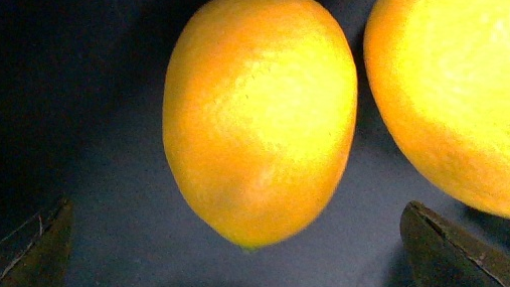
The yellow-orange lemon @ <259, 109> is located 0.027m from the end effector's fingertips.
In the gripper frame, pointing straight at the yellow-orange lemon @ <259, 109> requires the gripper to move up.
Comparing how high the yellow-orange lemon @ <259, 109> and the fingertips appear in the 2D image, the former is higher.
